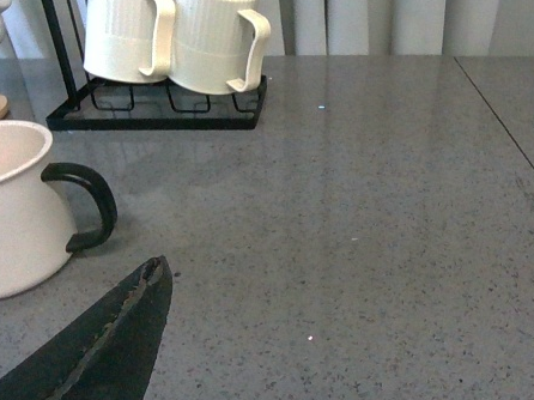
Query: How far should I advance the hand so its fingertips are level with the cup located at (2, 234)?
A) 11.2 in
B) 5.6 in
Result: B)
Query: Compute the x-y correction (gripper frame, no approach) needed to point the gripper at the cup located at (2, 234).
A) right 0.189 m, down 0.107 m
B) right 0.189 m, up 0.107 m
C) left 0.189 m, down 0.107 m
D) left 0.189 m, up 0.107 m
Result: C)
